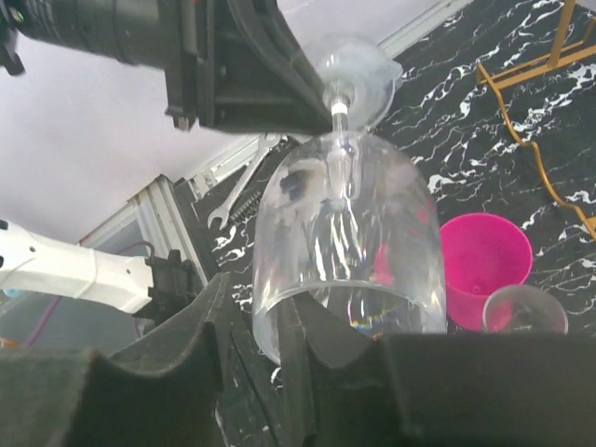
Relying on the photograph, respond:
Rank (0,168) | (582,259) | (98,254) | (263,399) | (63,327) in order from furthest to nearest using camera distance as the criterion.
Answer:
1. (63,327)
2. (0,168)
3. (263,399)
4. (582,259)
5. (98,254)

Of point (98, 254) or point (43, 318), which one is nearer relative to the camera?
point (98, 254)

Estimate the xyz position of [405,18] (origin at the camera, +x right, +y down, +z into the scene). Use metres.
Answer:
(0.212, -0.410, 0.830)

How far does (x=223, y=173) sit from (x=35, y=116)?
0.333 metres

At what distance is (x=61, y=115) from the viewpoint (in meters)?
0.629

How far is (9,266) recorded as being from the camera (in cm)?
37.8

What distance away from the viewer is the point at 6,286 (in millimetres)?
387

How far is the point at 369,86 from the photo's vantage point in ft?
0.864

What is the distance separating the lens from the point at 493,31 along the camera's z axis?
27.63 inches

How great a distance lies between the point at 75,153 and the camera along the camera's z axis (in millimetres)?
690

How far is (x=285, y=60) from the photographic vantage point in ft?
0.769

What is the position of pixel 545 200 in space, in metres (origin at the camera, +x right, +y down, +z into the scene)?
(0.319, -0.029, 0.554)

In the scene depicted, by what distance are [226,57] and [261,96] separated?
0.030 meters

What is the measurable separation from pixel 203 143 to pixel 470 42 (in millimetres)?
515

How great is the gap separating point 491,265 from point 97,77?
24.36 inches

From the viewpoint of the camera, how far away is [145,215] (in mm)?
798

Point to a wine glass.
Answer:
(344,242)
